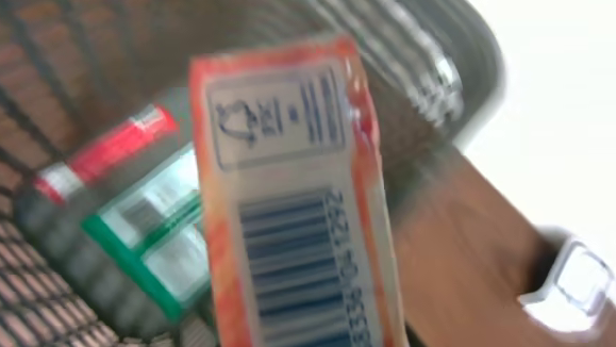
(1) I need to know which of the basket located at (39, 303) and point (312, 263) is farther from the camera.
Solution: The basket located at (39, 303)
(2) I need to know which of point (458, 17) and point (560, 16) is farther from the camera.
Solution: Point (560, 16)
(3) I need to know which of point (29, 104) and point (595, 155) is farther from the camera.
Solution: Point (595, 155)
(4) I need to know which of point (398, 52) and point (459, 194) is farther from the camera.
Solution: Point (459, 194)
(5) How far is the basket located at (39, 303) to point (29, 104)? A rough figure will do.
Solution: 167mm
